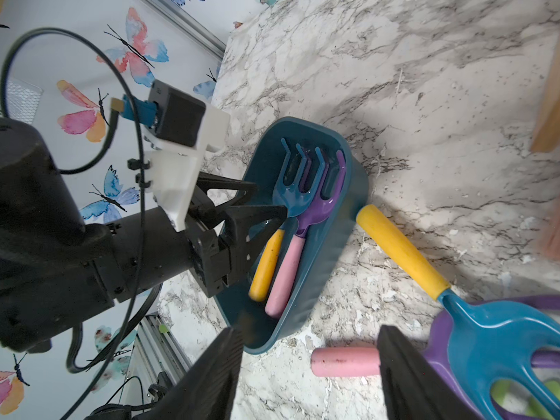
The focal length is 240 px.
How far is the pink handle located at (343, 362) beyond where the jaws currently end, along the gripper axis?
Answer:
80 mm.
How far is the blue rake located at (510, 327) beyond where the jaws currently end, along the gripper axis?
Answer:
47 mm.
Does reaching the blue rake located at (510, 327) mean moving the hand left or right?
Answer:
Right.
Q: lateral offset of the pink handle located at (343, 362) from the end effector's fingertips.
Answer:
38 mm right.
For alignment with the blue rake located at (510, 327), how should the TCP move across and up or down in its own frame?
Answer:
140 mm right, then 50 mm down.
